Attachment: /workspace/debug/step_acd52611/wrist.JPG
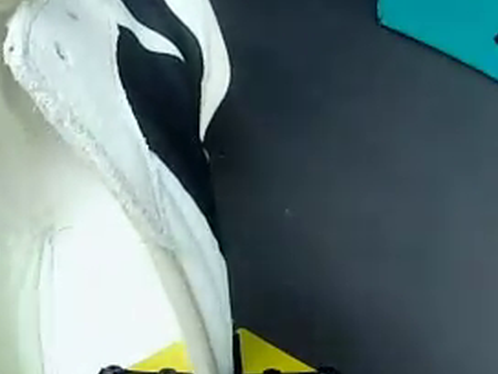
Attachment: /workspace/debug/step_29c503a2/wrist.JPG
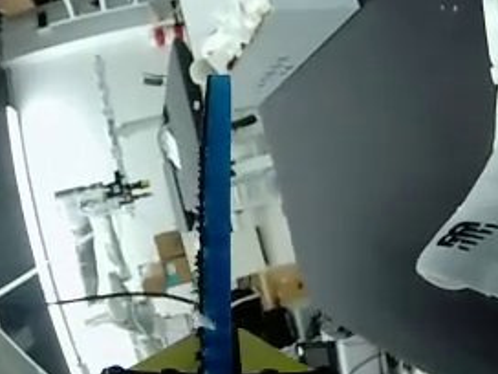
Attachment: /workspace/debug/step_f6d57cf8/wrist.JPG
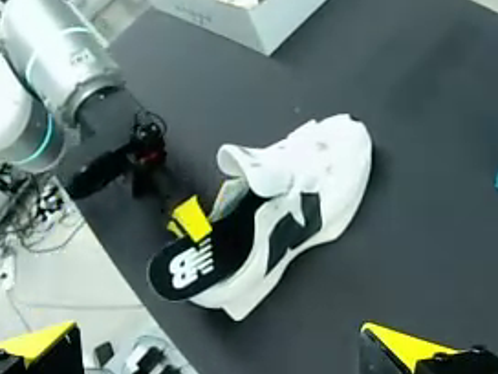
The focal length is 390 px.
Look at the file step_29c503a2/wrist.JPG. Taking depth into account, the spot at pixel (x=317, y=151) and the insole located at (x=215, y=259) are 46.1 centimetres apart.
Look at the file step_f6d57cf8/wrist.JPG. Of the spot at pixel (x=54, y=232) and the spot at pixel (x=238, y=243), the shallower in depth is the spot at pixel (x=238, y=243).
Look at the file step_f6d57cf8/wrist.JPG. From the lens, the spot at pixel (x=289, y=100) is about 56.7 centimetres away.
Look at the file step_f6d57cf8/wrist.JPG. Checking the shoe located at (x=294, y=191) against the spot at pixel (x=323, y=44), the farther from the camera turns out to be the spot at pixel (x=323, y=44).
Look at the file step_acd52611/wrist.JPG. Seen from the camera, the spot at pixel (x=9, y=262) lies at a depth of 14.6 centimetres.
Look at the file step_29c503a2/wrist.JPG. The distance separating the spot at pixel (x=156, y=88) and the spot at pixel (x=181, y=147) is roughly 287.2 centimetres.
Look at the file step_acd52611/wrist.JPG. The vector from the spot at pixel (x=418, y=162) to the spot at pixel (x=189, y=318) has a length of 26.9 centimetres.
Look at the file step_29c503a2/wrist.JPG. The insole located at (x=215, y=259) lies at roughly 9.5 centimetres from the camera.
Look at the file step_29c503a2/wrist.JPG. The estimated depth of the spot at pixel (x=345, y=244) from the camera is 52.7 centimetres.
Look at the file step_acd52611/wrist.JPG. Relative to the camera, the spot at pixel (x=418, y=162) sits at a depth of 29.4 centimetres.
